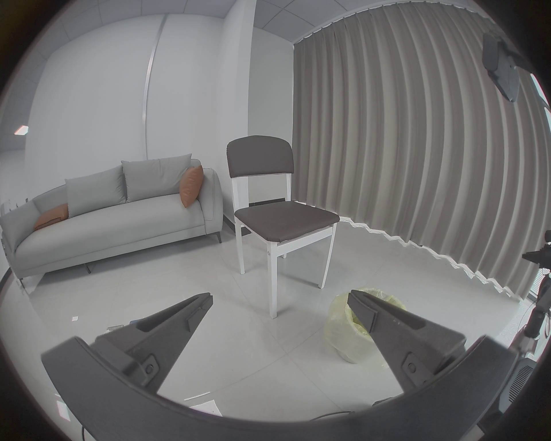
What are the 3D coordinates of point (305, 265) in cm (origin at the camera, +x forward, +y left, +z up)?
(100.4, -20.1, -30.5)

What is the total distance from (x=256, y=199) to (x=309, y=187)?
0.82 meters

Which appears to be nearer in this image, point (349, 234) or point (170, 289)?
point (170, 289)

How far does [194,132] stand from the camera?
1.46m

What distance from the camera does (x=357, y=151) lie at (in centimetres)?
151.8

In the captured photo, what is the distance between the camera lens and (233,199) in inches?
29.51

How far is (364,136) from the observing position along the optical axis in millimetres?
1334

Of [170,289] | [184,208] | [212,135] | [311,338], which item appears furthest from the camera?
[212,135]

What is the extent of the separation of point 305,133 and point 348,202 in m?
1.22

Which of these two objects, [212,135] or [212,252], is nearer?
[212,252]

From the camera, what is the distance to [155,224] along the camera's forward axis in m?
0.85

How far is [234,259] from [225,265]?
87 millimetres

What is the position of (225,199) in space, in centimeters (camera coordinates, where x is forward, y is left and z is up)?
(152.7, 53.5, 23.9)

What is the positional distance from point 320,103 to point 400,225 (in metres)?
1.85

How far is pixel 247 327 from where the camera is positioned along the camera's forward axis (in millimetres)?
575

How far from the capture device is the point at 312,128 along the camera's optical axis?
1.87 metres

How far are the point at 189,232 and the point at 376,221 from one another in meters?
1.83

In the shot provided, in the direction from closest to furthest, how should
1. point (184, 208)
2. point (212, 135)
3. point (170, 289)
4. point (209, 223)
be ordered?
point (170, 289), point (184, 208), point (209, 223), point (212, 135)

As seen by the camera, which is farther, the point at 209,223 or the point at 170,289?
the point at 209,223

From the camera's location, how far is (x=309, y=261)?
1049 mm

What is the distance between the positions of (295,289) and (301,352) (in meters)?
0.35

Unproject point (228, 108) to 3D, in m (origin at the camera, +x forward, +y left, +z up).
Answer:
(1.082, 0.424, 0.996)

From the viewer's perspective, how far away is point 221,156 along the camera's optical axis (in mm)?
1416
